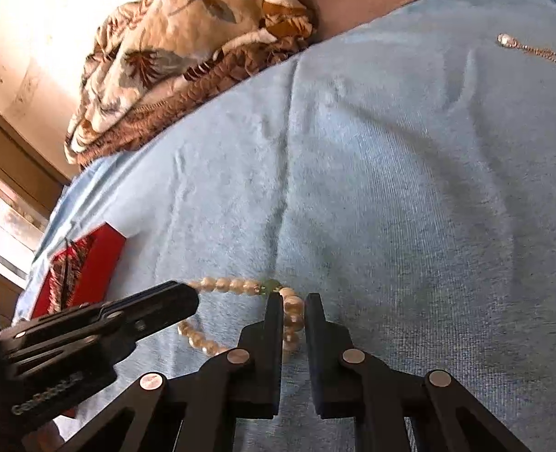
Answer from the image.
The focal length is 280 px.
(1) Which has the larger depth value, the surface at (162, 42) or the surface at (190, 411)?
Solution: surface at (162, 42)
(2) Figure out the depth difference between the surface at (388, 41) and the closer surface at (262, 401)
I need it in meters. Just the number.
Solution: 0.192
(3) Estimate the camera's range to the surface at (288, 218). I need it in meters. Just the number.
Solution: 0.185
(4) distance from camera to the surface at (113, 384), in meters? Just the number.
Solution: 0.181
(5) What depth does the camera see the surface at (186, 160) at, in meters? Just the number.
Solution: 0.343
